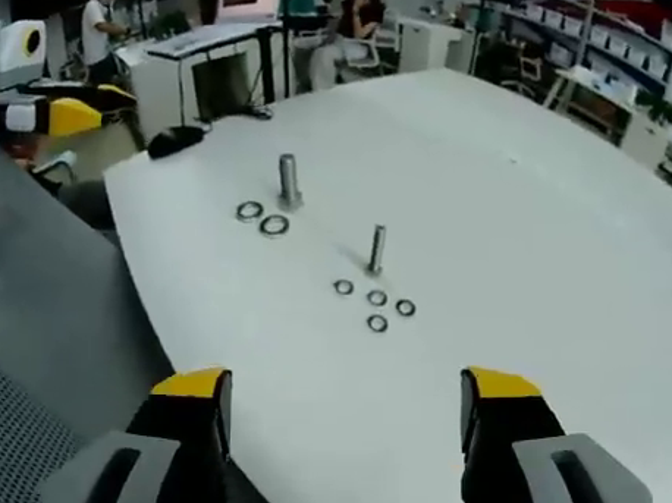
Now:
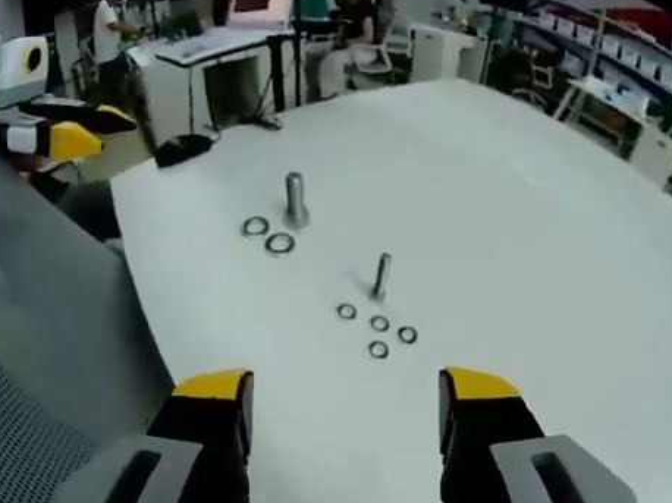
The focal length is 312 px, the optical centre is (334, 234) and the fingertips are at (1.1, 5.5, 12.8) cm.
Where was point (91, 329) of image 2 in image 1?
[89, 318]
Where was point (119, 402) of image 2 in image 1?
[117, 395]
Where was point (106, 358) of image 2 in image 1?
[103, 351]
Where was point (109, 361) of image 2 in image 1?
[107, 351]
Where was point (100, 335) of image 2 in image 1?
[97, 324]
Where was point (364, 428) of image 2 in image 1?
[364, 404]
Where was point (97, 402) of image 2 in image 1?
[95, 394]
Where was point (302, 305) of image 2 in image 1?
[297, 285]
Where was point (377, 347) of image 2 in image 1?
[375, 321]
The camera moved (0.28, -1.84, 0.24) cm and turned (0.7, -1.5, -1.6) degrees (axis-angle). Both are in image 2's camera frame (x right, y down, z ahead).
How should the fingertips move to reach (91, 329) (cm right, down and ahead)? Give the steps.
Same point in image 1: (89, 318)
Lens distortion: too large to triangulate
Estimated depth ~ 21.7 cm
Right of the camera ~ -22.9 cm
Down from the camera ~ 8.9 cm
From the fingertips = (right, down, depth) - fingertips = (-22.9, 8.9, 21.7) - (1.1, 5.5, 12.8) = (-24.0, 3.4, 8.9) cm
Would closing now pinch that exact spot? no
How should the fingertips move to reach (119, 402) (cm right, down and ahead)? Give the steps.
Same point in image 1: (117, 395)
Lens distortion: too large to triangulate
Estimated depth ~ 19.7 cm
Right of the camera ~ -19.1 cm
Down from the camera ~ 14.9 cm
From the fingertips = (right, down, depth) - fingertips = (-19.1, 14.9, 19.7) - (1.1, 5.5, 12.8) = (-20.2, 9.4, 6.9) cm
Would closing now pinch that exact spot? no
